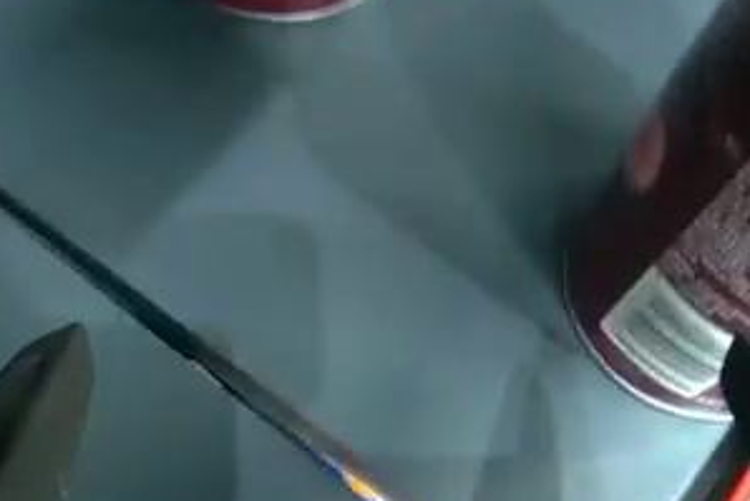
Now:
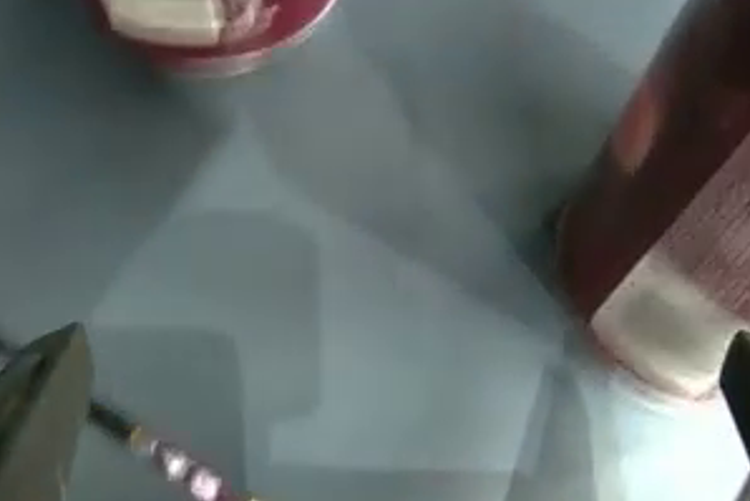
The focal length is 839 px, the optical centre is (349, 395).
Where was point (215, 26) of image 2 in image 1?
out of view
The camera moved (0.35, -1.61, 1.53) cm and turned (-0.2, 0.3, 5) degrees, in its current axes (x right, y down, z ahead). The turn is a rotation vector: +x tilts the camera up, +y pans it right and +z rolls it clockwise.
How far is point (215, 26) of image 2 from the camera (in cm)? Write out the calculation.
Match in image 1: out of view, so can't triangulate
Depth ≈ 17.9 cm
